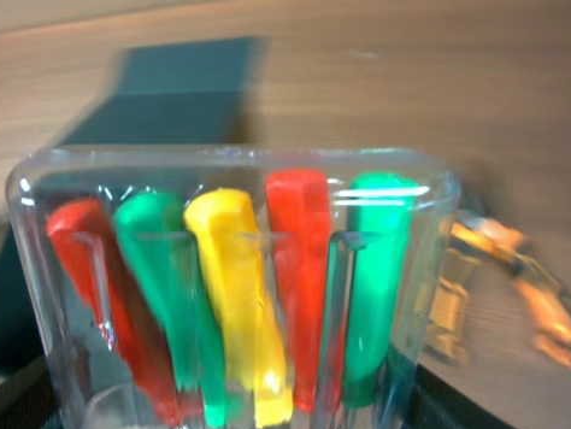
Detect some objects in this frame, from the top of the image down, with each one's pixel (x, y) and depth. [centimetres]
- red plastic stick: [298, 200]; 6.3 cm
- green plastic stick: [380, 210]; 6.3 cm
- yellow plastic stick: [222, 221]; 6.3 cm
- red plastic stick: [81, 234]; 6.5 cm
- green plastic stick: [152, 236]; 6.4 cm

